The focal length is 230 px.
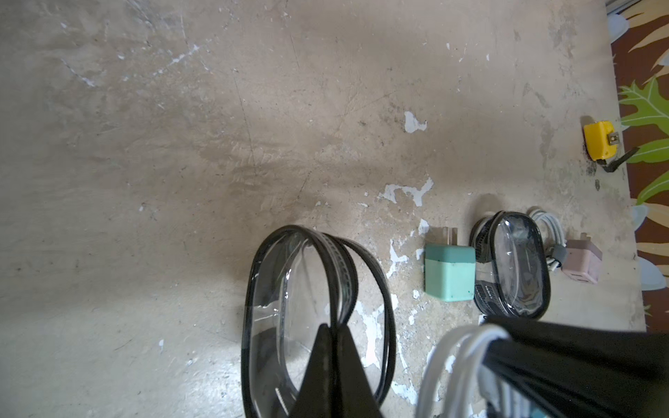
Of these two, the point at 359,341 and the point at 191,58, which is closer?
the point at 191,58

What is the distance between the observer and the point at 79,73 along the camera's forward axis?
0.436 ft

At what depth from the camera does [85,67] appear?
0.440 feet

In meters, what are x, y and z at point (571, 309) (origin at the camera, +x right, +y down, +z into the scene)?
(0.339, 0.134, 0.340)

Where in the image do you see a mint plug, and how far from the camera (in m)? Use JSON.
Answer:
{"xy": [448, 273], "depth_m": 0.206}

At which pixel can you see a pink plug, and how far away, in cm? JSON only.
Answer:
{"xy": [582, 262], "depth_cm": 32.0}

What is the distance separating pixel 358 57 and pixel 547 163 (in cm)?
31.8

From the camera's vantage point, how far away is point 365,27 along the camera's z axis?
22.1 centimetres

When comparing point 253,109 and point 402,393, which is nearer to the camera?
point 253,109

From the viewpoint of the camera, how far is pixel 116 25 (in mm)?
141

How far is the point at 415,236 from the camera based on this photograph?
0.228 m

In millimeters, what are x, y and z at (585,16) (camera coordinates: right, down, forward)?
(469, -337, 439)

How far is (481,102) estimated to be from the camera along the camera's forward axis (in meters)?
0.286

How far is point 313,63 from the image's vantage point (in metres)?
0.195

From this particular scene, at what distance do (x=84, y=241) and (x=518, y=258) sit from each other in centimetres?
39.2

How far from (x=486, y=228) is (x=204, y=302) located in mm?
272

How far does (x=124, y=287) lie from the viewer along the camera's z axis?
0.135 meters

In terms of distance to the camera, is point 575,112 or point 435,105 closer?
point 435,105

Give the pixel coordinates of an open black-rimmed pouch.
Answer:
[290,285]

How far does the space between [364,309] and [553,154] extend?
368mm
